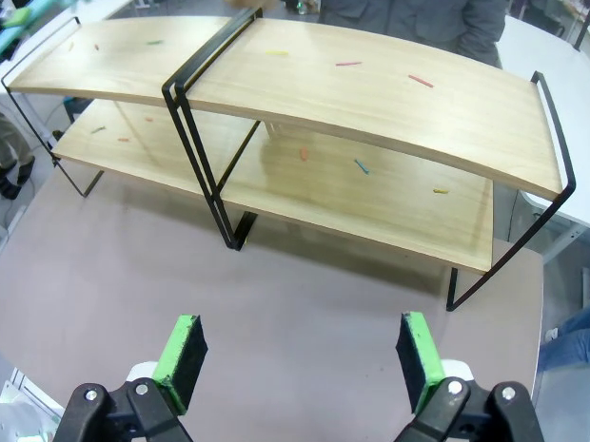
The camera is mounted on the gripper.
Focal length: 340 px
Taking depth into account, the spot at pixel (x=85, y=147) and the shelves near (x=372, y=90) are 53 cm apart.
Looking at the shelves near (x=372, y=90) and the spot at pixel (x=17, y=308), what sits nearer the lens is the shelves near (x=372, y=90).
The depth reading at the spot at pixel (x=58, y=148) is 57 cm.
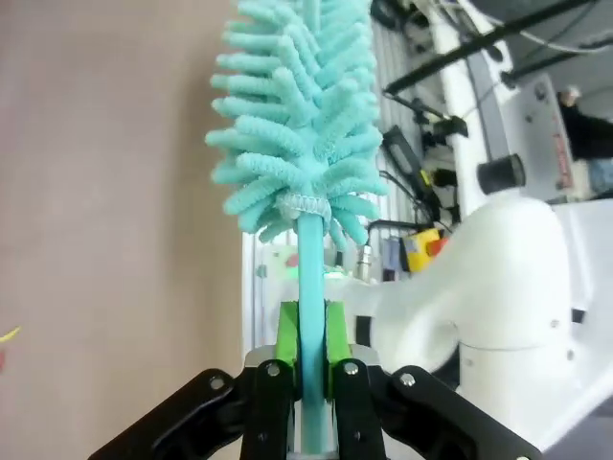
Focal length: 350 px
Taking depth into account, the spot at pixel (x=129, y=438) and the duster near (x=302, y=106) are 12 cm apart.
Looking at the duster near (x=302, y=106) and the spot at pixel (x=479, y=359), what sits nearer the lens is the duster near (x=302, y=106).
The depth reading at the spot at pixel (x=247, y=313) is 49 cm.
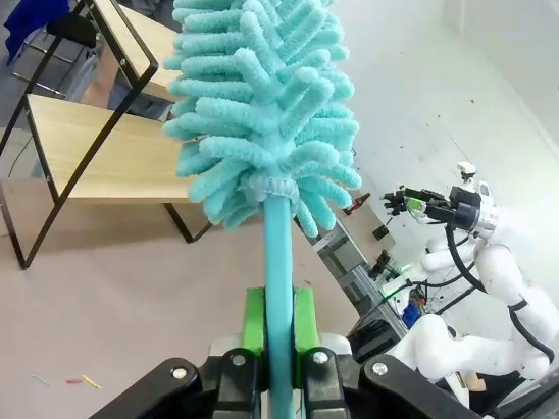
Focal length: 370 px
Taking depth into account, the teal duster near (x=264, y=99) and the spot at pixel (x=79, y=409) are 47 cm apart.
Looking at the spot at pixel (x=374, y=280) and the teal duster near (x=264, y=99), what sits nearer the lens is the teal duster near (x=264, y=99).
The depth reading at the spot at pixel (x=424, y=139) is 332 cm.
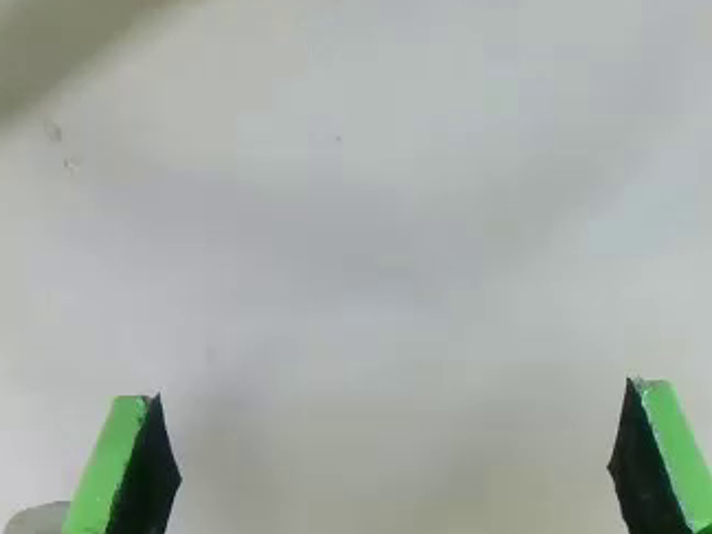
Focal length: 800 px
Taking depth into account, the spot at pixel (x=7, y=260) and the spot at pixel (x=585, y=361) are 19 cm apart.
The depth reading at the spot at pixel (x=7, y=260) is 26 cm.
